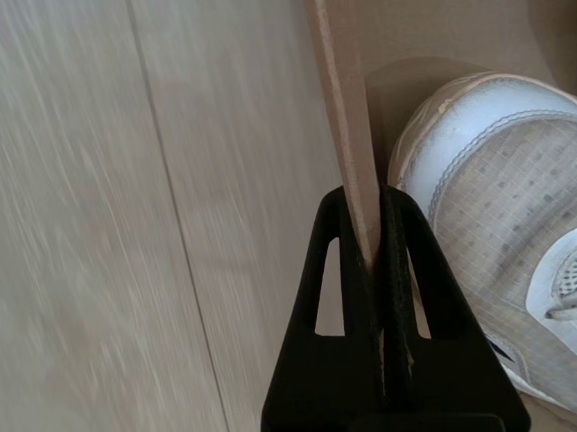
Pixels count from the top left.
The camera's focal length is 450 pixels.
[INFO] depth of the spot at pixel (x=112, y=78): 0.262 m
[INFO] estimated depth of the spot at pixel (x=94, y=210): 0.290 m
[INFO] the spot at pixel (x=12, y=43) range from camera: 0.262 m
